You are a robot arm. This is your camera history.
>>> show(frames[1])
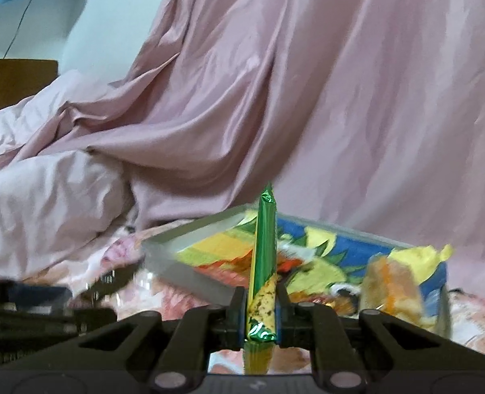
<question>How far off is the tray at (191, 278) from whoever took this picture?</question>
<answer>Around 30.9 cm.</answer>
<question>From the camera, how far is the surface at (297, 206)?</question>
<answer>Around 61.4 cm.</answer>
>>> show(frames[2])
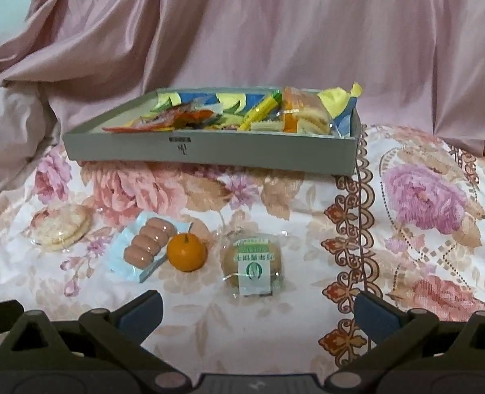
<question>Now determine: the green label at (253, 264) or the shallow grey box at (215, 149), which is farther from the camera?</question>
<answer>The shallow grey box.</answer>
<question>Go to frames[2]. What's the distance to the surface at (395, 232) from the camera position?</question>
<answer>Around 26.6 cm.</answer>
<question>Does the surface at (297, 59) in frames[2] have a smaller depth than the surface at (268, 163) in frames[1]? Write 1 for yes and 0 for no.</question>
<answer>1</answer>
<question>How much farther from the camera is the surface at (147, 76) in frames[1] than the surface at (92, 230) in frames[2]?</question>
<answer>24.2 cm.</answer>
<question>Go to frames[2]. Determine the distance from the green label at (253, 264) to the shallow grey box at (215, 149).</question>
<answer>Around 11.4 cm.</answer>
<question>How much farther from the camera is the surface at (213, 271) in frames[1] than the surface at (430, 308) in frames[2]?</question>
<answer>10.1 cm.</answer>
